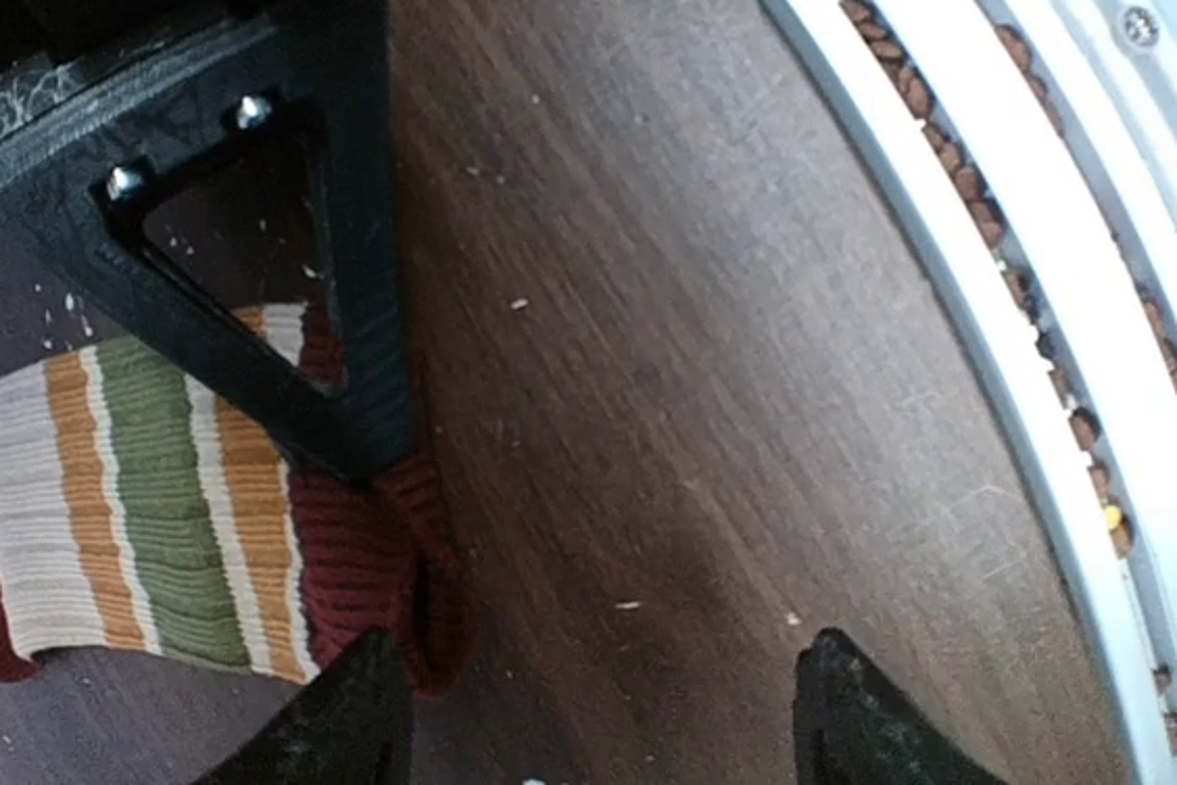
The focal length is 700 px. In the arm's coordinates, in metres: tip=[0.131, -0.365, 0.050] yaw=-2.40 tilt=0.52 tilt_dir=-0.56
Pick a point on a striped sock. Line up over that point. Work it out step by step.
Striped sock: pixel (101, 504)
Where the gripper would land: (631, 584)
Offset right in the image ≈ -0.134 m
Offset up in the image ≈ 0.005 m
Image right, in the arm's axes = (cos(yaw), sin(yaw)) = (cos(-2.40), sin(-2.40)) = (-0.737, -0.675)
Image up, in the arm's axes = (-sin(yaw), cos(yaw)) = (0.675, -0.737)
Move = offset right * image right + offset up * image up = -0.134 * (-0.737, -0.675) + 0.005 * (0.675, -0.737) = (0.102, 0.087) m
Goal = tip + move = (0.131, -0.365) + (0.102, 0.087) = (0.233, -0.278) m
Length of the move = sqrt(0.102^2 + 0.087^2) = 0.134 m
Lined up before moving (within 0.02 m)? 0.134 >= 0.02, so no
